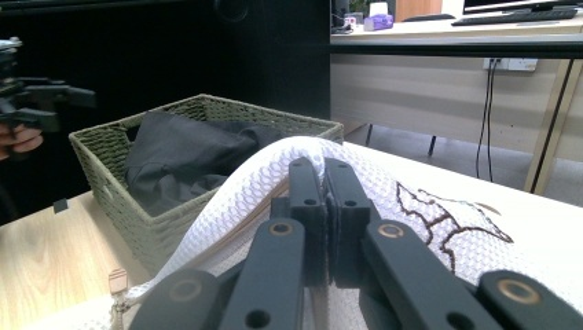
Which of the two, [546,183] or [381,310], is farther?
[546,183]

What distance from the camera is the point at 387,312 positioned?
2.44 inches

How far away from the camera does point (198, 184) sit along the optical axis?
0.392 metres

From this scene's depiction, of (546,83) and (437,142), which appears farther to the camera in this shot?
(437,142)

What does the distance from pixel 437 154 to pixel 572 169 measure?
0.570 m

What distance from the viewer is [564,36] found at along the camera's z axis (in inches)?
32.17

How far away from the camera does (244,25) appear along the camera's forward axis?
3.503ft

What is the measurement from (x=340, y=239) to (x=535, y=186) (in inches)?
63.00

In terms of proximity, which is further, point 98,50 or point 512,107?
point 512,107

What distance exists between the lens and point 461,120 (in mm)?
1364

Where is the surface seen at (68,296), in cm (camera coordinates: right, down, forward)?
(-25.6, 15.2, 34.1)

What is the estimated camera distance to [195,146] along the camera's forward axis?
416mm

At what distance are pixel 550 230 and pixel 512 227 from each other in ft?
0.120

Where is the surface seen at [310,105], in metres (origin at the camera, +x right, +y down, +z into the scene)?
(0.089, -0.277, 1.394)

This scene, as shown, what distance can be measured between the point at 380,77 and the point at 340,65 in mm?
242

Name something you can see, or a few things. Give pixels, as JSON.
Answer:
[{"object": "mesh bag", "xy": [261, 171]}]

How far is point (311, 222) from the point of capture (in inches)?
3.02

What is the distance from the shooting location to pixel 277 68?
1.198 meters
